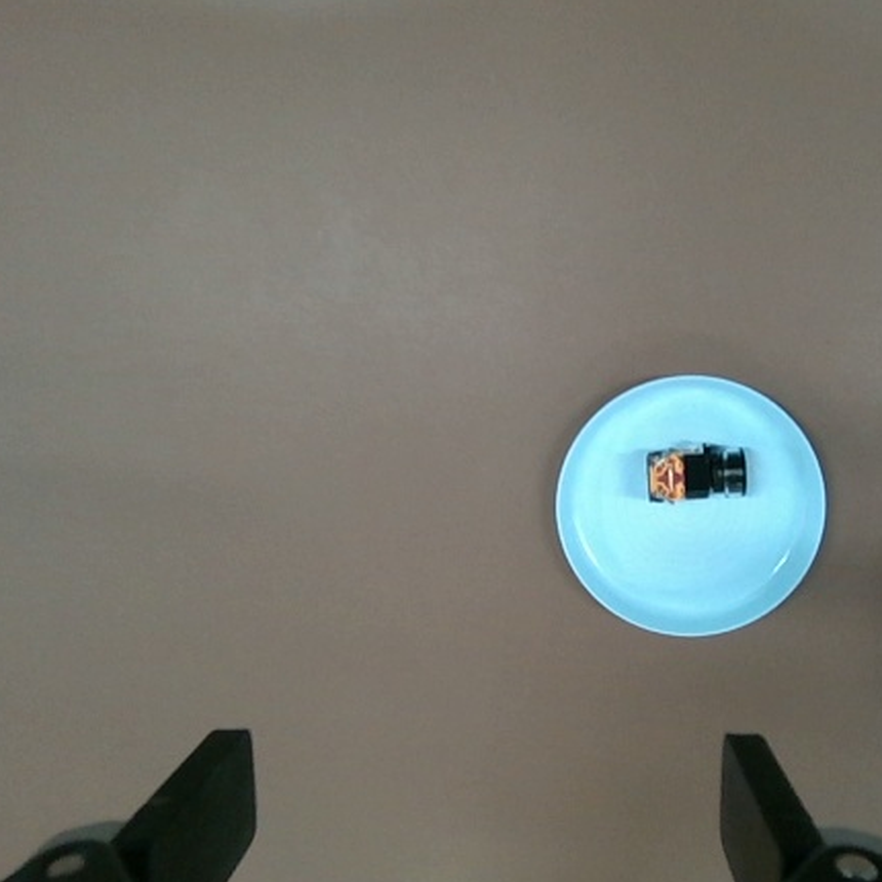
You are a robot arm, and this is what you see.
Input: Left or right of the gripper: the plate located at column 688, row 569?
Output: right
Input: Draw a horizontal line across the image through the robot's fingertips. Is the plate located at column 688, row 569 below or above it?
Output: Above
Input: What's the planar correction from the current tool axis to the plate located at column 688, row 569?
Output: Right 11.8 cm / down 4.0 cm
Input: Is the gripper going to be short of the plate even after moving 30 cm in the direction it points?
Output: Yes
